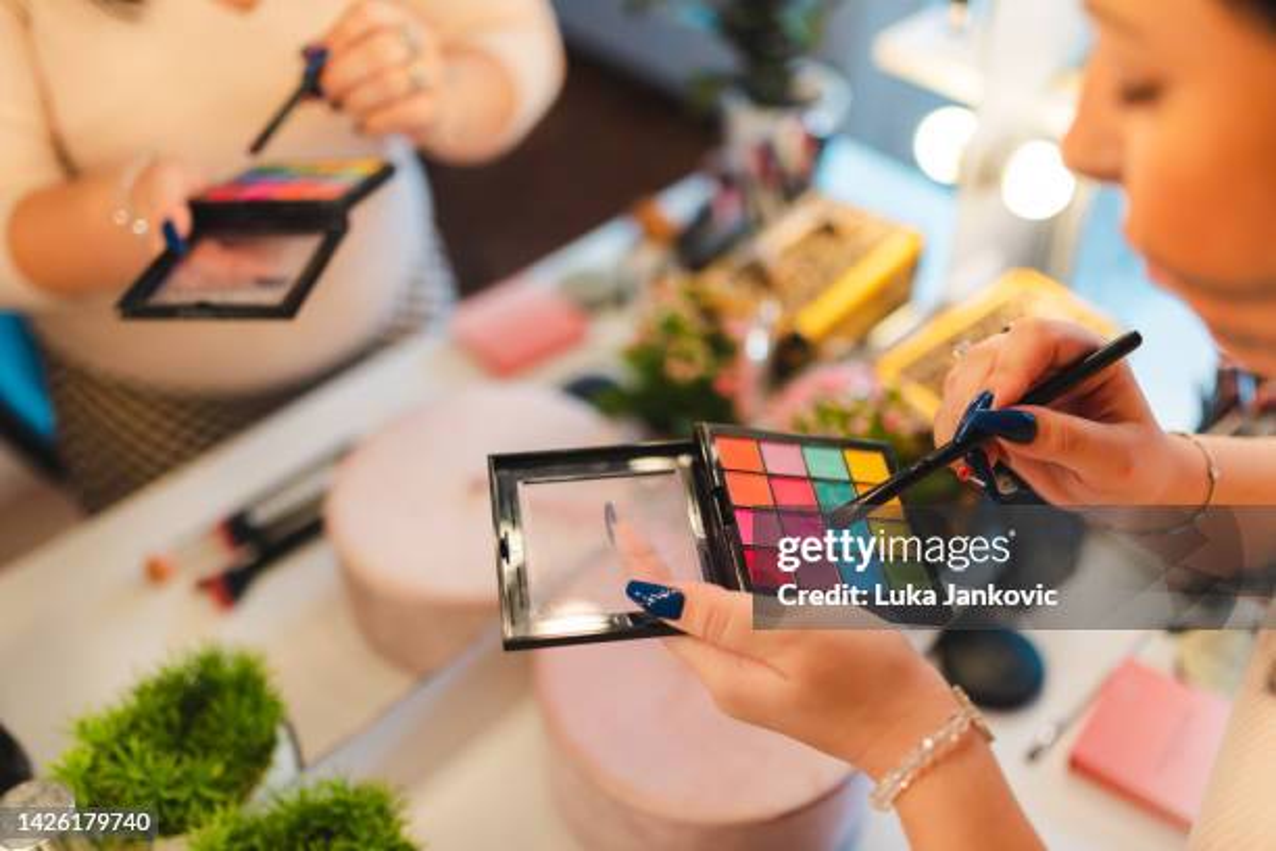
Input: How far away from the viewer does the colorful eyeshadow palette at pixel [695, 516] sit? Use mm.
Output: 721 millimeters.
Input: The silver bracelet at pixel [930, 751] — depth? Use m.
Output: 0.646 meters.
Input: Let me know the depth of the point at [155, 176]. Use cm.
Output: 81.3 centimeters.
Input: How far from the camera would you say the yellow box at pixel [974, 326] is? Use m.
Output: 0.813 meters.
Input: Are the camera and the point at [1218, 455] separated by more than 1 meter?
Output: No.
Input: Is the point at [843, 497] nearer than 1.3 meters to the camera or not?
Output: Yes.
